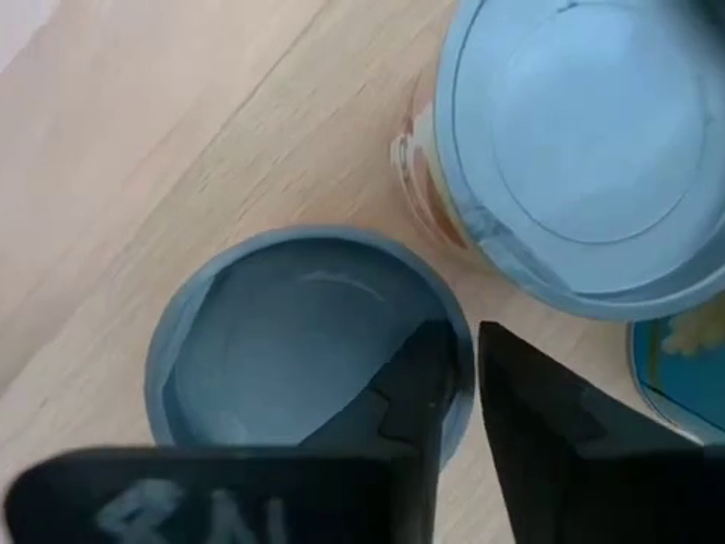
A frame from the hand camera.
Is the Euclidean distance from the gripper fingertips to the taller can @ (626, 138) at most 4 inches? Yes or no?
Yes.
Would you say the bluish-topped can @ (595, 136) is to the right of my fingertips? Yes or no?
Yes.
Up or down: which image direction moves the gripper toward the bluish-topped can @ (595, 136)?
Up.
